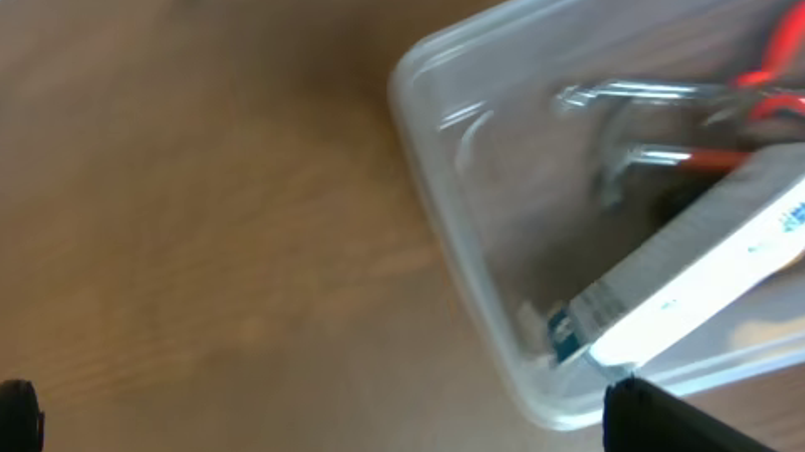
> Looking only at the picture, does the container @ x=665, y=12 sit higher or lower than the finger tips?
Higher
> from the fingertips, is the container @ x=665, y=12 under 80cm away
Yes
